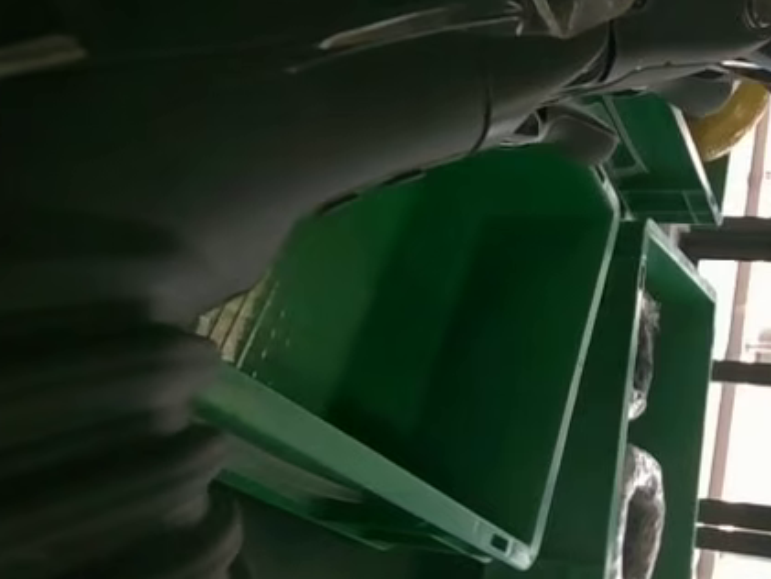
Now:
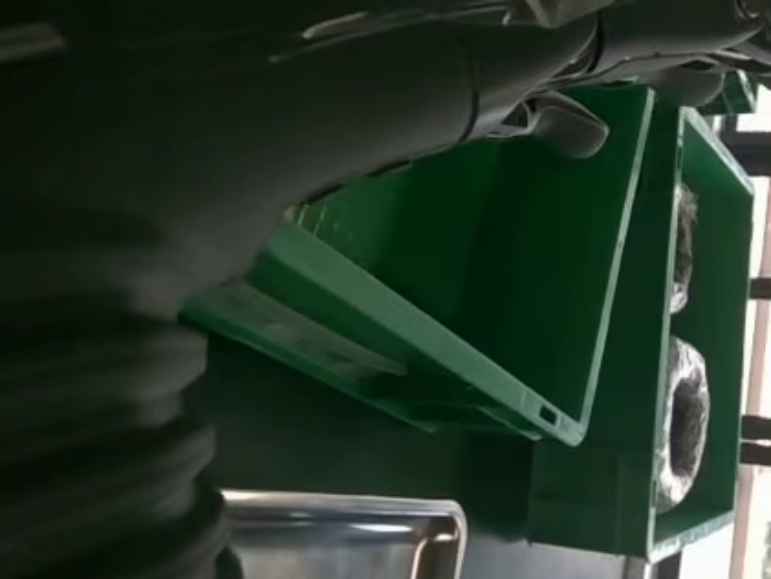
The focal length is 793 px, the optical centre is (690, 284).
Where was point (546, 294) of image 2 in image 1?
[504, 413]
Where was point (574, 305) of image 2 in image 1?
[530, 426]
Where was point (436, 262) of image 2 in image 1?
[397, 380]
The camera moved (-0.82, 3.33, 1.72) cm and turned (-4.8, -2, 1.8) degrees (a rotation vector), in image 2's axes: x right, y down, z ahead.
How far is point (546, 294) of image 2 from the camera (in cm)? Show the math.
In image 1: (504, 413)
Lens distortion: small
Without the rotation = (504, 413) rotated by (4.8, 2, -1.8) degrees = (538, 350)
Parallax in y = 350 − 294 = 56 px
Pixels from centre = 350 − 284 = 66 px
Depth = (focal length × move down − pixels from centre × move ahead) / parallax = (793 × 3.33 − 66 × 1.72) / 56 = (2640.69 − 113.52) / 56 = 2527.17 / 56 = 45.1 cm
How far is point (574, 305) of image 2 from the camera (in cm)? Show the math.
In image 1: (530, 426)
Lens distortion: small
Without the rotation = (530, 426) rotated by (4.8, 2, -1.8) degrees = (564, 362)
Parallax in y = 362 − 305 = 57 px
Pixels from centre = 362 − 284 = 78 px
Depth = (focal length × move down − pixels from centre × move ahead) / parallax = (793 × 3.33 − 78 × 1.72) / 57 = (2640.69 − 134.16) / 57 = 2506.53 / 57 = 44.0 cm
